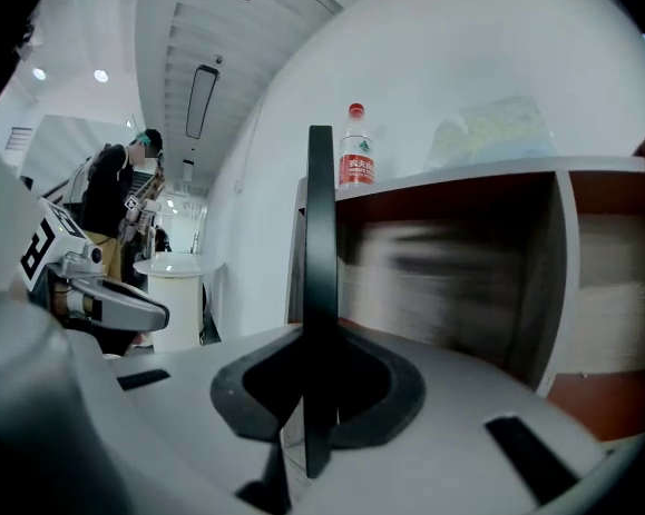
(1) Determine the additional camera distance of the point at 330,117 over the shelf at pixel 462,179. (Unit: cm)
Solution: 30.7 cm
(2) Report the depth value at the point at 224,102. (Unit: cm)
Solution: 129.3 cm
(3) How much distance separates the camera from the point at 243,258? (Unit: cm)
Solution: 86.6 cm
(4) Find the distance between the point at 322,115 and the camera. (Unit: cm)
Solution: 43.9 cm
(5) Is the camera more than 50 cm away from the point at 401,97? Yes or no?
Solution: no
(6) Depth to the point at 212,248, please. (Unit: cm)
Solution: 176.5 cm
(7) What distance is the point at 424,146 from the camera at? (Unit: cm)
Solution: 22.8 cm
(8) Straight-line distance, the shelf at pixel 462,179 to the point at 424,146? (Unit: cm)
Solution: 19.0 cm
